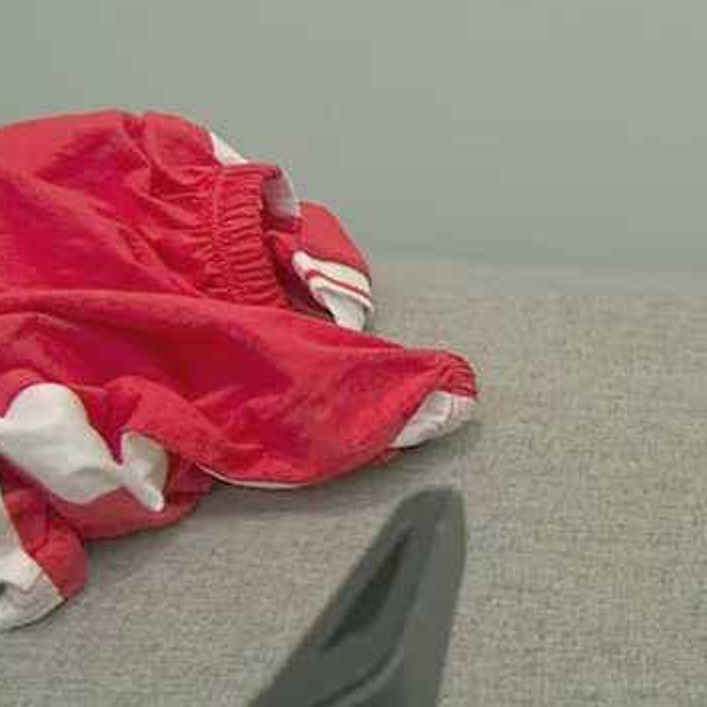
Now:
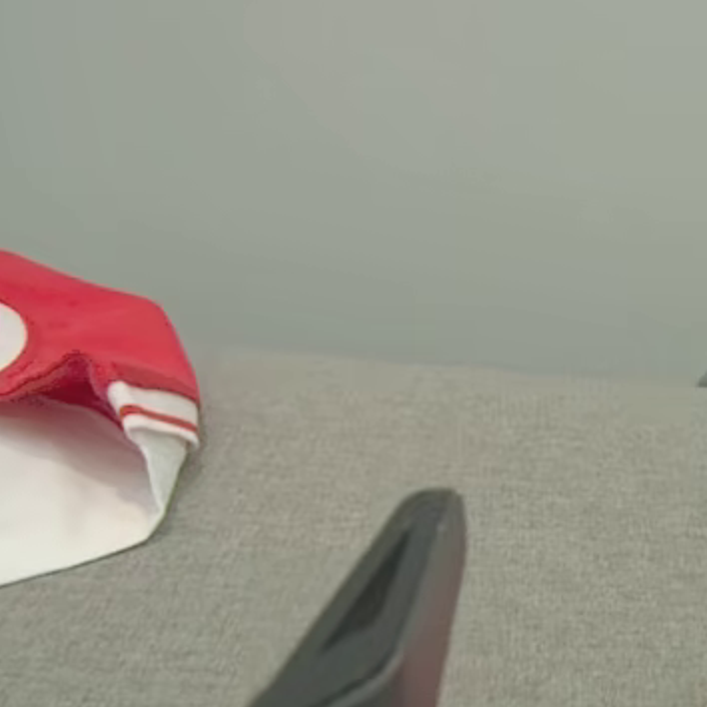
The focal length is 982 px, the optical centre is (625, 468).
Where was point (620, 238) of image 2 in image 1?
out of view
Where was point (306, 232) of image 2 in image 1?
[434, 176]
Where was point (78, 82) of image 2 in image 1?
[230, 44]
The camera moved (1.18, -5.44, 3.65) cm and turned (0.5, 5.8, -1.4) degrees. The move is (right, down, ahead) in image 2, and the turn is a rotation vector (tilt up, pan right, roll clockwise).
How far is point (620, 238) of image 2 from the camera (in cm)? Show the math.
Same point in image 1: out of view, so can't triangulate
Depth by eye ≈ 72.8 cm
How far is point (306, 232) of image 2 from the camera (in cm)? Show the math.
Same point in image 1: (434, 176)
Lens distortion: small
Without the rotation = (434, 176) rotated by (-0.5, -5.8, 1.4) degrees = (336, 172)
Parallax in y = 172 - 232 = -60 px
Pixels from centre = 172 - 468 = -296 px
Depth = (focal length · move down - pixels from centre · move ahead) / parallax = (982 · (-5.44) - (-296) · 3.65) / (-60) = (-5342.08 - (-1080.4)) / (-60) = -4261.68 / (-60) = 71.0 cm
